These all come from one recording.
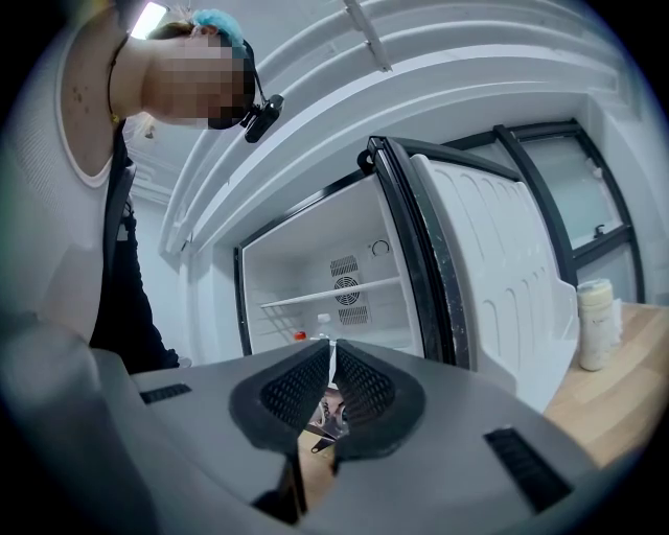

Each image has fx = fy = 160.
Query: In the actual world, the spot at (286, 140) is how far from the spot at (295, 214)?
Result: 34.7 in
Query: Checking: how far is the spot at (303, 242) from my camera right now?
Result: 15.7 in
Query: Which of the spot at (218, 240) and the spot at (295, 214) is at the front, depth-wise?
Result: The spot at (295, 214)
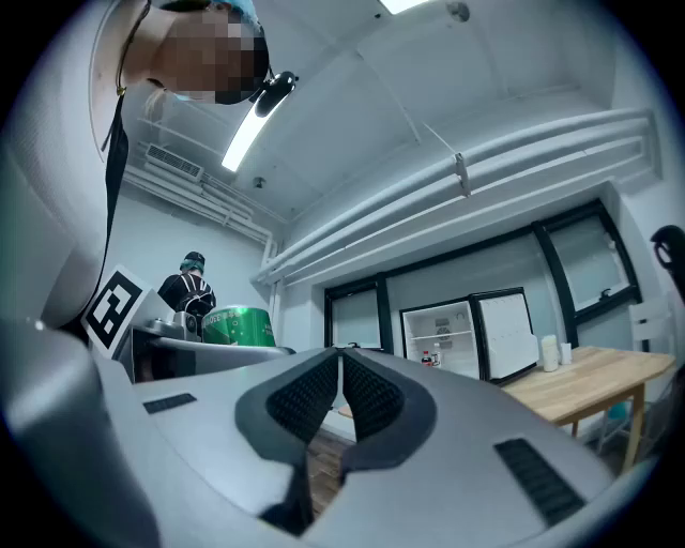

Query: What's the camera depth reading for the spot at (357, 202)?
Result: 72.0 in
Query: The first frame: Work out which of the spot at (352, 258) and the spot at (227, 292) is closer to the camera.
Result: The spot at (352, 258)
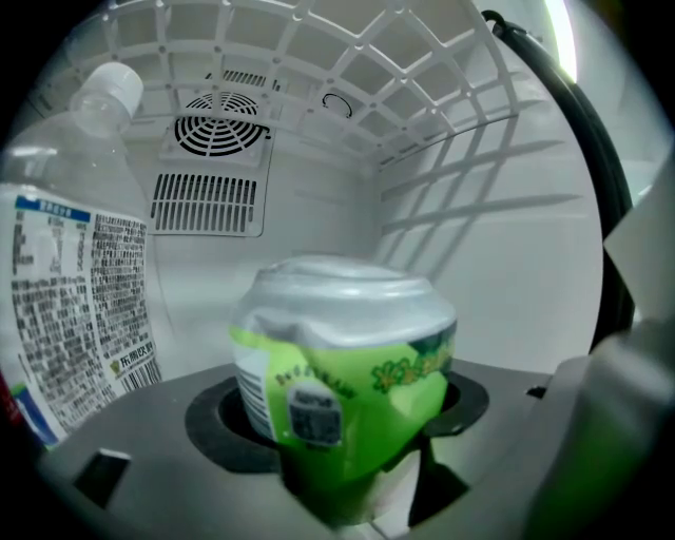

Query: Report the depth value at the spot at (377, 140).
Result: 4.6 in
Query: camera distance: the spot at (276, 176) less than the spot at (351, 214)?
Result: Yes
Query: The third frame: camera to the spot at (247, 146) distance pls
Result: 3.9 in
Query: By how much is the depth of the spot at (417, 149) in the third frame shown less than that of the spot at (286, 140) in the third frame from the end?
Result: 27.2 in
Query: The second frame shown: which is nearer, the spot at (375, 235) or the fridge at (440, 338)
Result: The fridge at (440, 338)
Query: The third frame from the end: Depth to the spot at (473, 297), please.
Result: 4.8 in
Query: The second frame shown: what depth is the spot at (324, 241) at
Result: 65.8 in
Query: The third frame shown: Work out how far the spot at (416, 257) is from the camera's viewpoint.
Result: 5.4 in
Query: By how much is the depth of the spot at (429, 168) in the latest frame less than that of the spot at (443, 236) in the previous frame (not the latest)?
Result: 43.3 in
